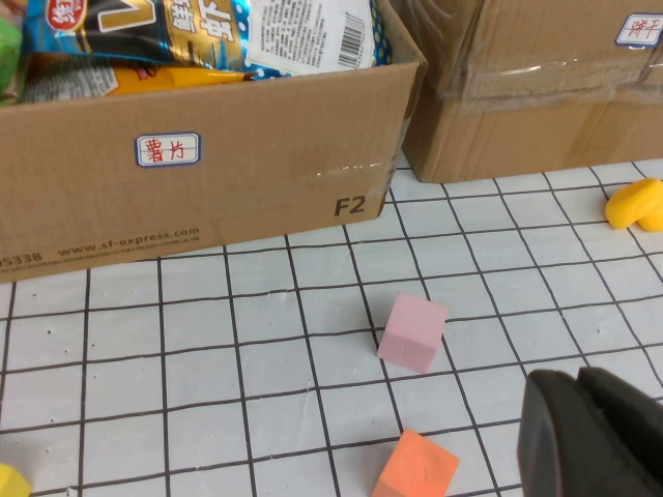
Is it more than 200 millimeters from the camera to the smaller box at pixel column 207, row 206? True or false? true
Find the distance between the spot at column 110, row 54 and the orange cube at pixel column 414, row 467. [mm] 274
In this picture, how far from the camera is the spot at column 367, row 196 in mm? 473
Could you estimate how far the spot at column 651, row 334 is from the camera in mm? 458
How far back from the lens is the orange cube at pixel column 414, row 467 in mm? 339
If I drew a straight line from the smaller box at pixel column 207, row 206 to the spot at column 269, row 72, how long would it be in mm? 101
